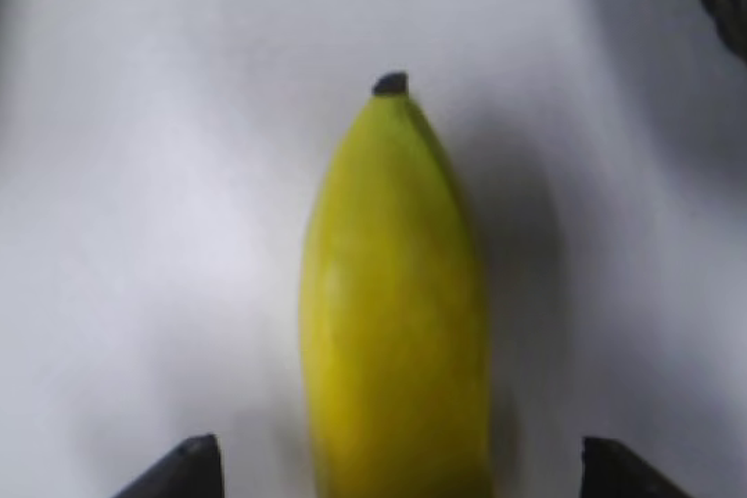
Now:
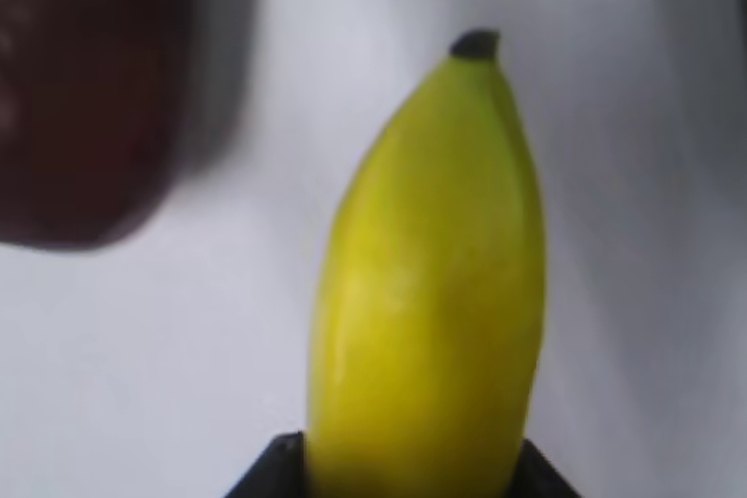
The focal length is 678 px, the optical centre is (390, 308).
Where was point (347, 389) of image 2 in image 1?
moved
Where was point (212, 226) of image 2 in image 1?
out of view
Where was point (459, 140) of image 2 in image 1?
moved
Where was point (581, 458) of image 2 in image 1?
out of view
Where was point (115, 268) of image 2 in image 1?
out of view
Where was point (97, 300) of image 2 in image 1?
out of view
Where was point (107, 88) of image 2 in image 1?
out of view
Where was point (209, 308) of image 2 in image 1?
out of view
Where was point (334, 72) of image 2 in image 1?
[69, 21]
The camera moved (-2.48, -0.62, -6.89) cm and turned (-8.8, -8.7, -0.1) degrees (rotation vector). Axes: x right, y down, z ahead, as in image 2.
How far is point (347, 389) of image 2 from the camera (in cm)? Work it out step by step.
In image 1: it moved, so can't triangulate
Depth ≈ 9.5 cm
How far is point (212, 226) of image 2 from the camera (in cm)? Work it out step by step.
In image 1: out of view, so can't triangulate
Depth ≈ 22.3 cm
